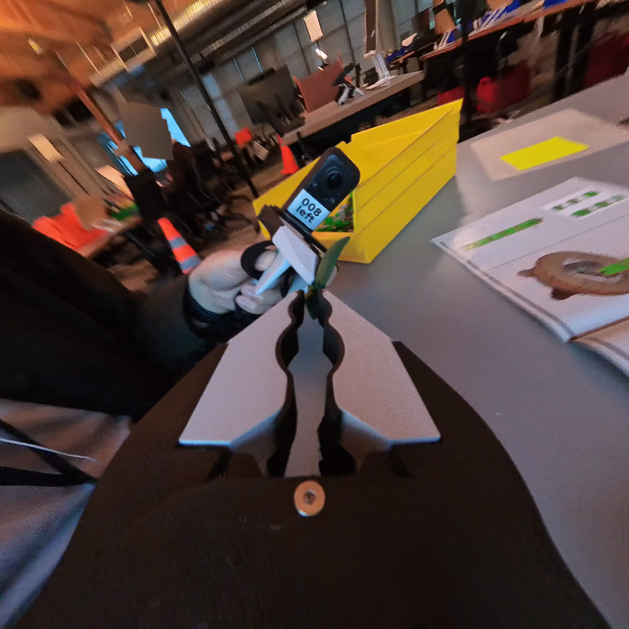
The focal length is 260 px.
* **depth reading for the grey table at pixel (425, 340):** 23.1 cm
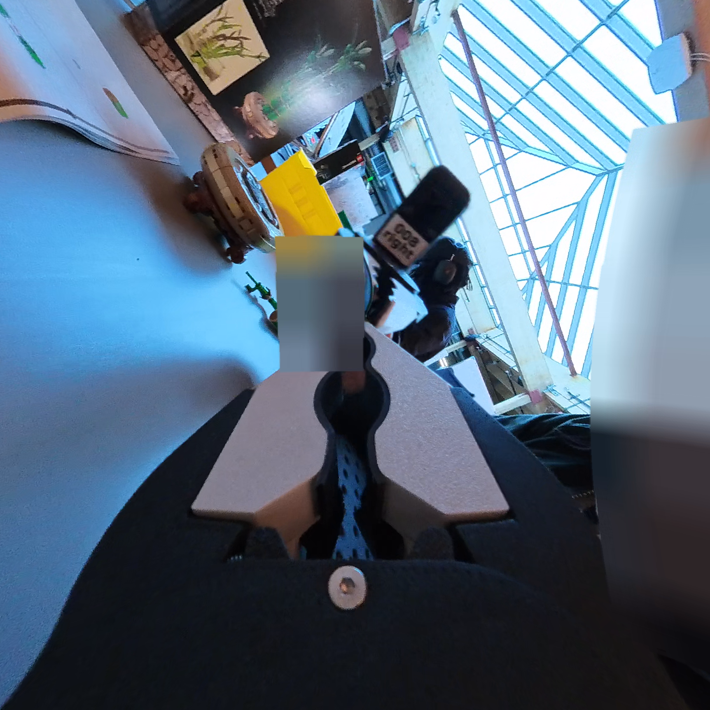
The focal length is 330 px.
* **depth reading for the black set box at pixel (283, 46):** 41.0 cm
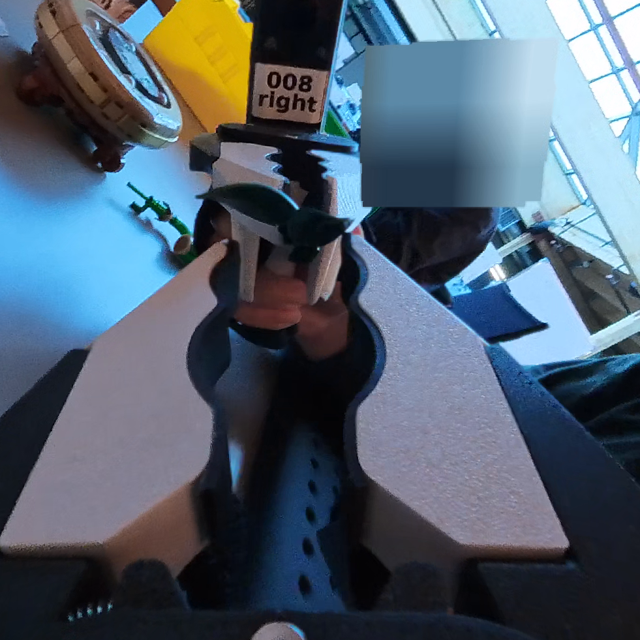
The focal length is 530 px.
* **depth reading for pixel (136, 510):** 6.8 cm
